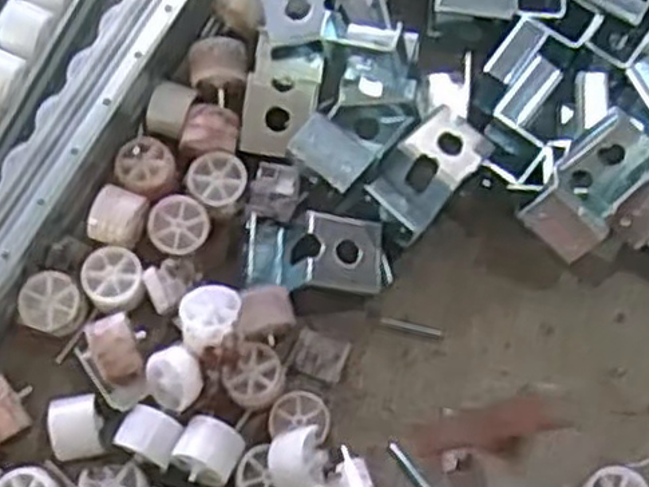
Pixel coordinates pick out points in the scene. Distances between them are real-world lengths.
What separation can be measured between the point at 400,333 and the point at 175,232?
0.486 feet

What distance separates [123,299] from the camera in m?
0.559

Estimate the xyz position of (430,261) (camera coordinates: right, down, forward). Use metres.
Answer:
(0.065, 0.011, 0.599)

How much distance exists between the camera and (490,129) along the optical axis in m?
0.608

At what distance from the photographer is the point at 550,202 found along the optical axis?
559 millimetres

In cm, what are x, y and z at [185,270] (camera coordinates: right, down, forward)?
(-8.1, 1.6, 55.9)

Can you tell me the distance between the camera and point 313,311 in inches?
22.84

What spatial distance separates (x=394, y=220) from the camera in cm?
58.4

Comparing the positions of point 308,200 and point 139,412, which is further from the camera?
point 308,200

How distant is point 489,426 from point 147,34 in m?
0.344

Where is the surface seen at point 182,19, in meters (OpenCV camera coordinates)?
(-0.089, -0.140, 0.604)

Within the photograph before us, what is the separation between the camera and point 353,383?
1.881ft

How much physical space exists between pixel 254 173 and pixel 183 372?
0.133 metres

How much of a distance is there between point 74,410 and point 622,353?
0.324 m

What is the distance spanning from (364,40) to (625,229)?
193mm

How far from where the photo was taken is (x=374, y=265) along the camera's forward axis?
1.881ft

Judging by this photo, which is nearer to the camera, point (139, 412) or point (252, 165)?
point (139, 412)

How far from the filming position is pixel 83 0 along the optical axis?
0.614 meters

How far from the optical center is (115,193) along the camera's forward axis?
1.845 ft

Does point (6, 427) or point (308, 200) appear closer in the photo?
point (6, 427)

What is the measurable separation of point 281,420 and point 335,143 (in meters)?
0.167
